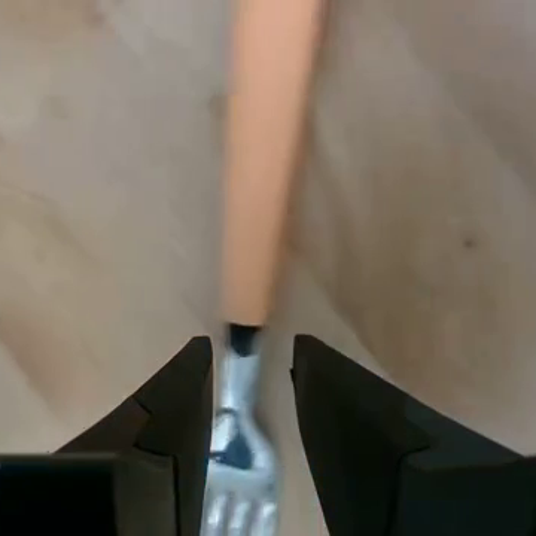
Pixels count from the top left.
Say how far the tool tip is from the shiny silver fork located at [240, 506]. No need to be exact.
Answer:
0.04m.
